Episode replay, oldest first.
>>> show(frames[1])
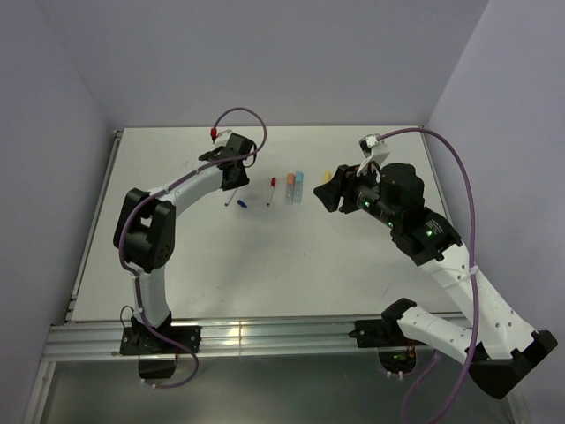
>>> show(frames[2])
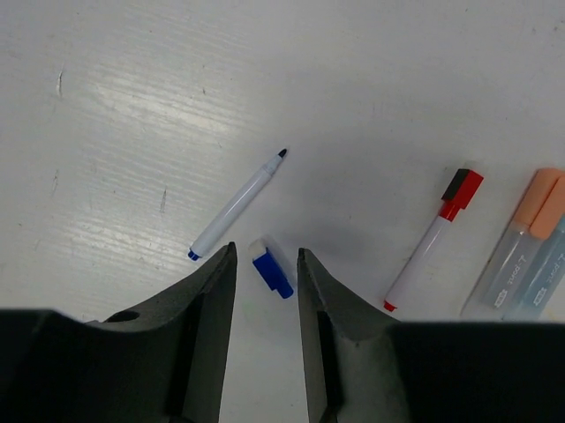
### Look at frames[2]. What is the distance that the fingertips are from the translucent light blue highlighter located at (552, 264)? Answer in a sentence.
That's about 20.6 centimeters.

